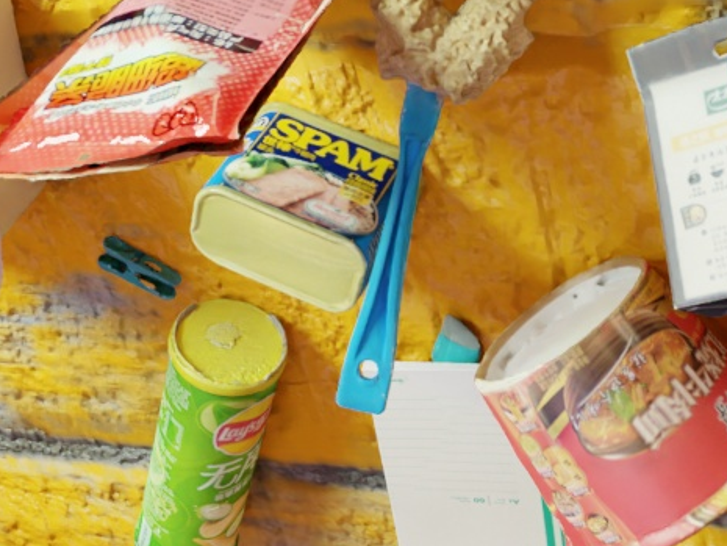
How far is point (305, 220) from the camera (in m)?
0.734
